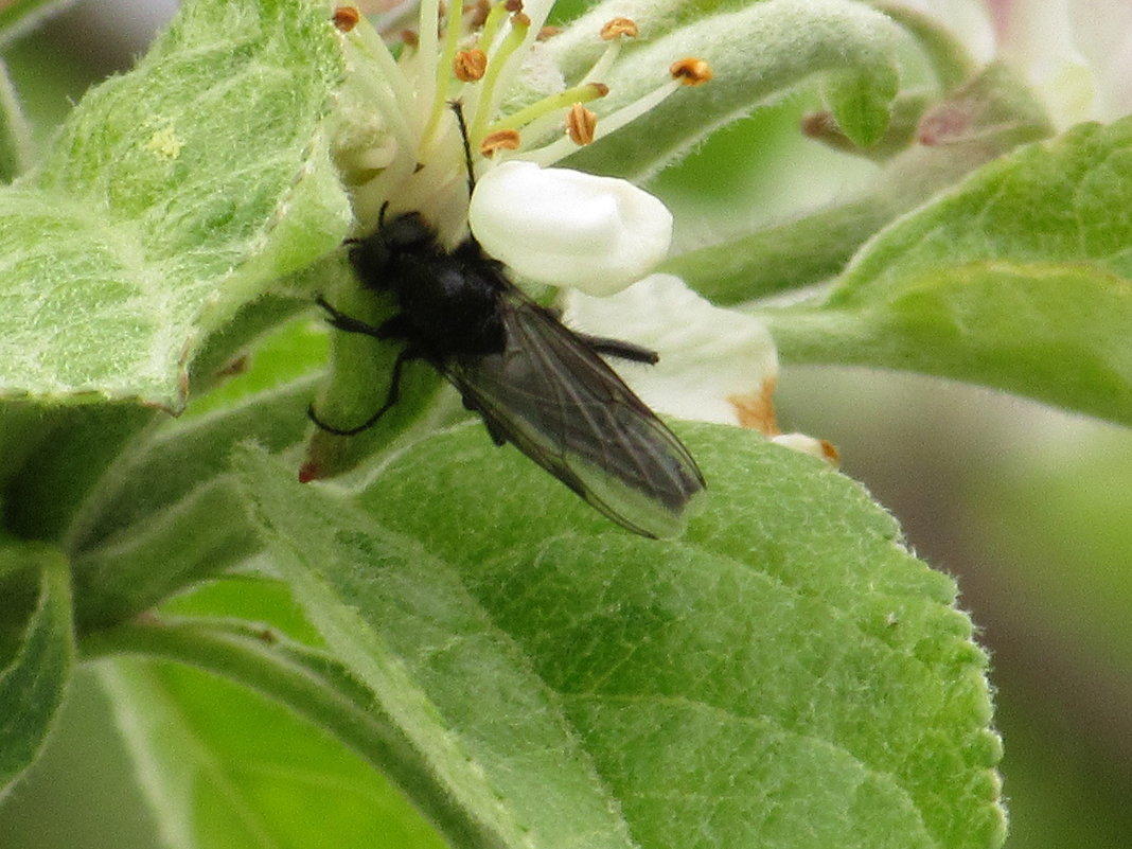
[INFO] width (the black fly at (525, 375)): 0.3 centimetres.
[INFO] the black fly at (525, 375) estimated length: 1.1 centimetres.
[INFO] the stamen at (632, 110) depth from viewpoint: 8.0 centimetres.
[INFO] the black fly at (525, 375) ↔ the stamen at (632, 110) distance: 0.8 centimetres.
